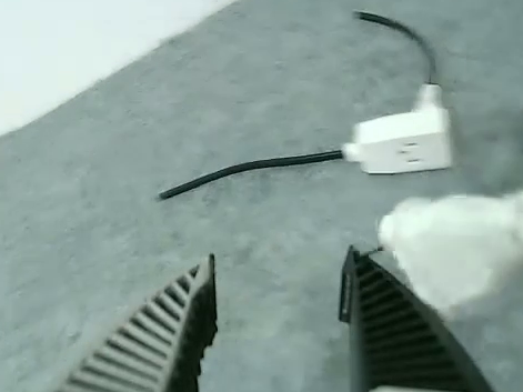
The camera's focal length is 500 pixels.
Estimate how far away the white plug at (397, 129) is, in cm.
27.1
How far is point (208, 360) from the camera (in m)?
0.257
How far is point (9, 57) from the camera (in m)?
0.431
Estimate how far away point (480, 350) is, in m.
0.221
